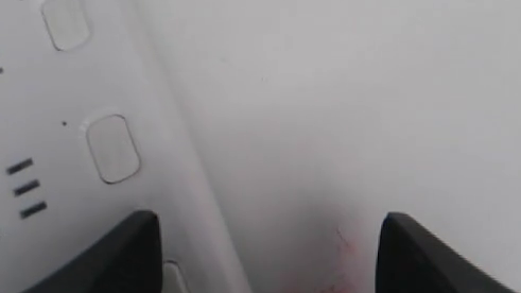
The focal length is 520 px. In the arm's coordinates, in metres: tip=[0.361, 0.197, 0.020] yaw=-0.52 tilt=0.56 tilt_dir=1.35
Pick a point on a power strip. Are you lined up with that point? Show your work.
Power strip: at (54, 132)
Spot straight below the gripper: (285, 267)
Gap right in the image ~ -0.060 m
Gap up in the image ~ 0.037 m
Image right, in the arm's axes = (cos(yaw), sin(yaw)) = (cos(-0.52), sin(-0.52)) = (0.868, -0.497)
Image up, in the arm's axes = (-sin(yaw), cos(yaw)) = (0.497, 0.868)
Move = gap right * image right + gap up * image up = -0.060 * (0.868, -0.497) + 0.037 * (0.497, 0.868) = (-0.034, 0.062) m
Goal = tip + move = (0.361, 0.197) + (-0.034, 0.062) = (0.327, 0.259) m
Length of the move = sqrt((-0.034)**2 + 0.062**2) = 0.071 m
Lined up (within 0.02 m)? 0.071 >= 0.02, so no
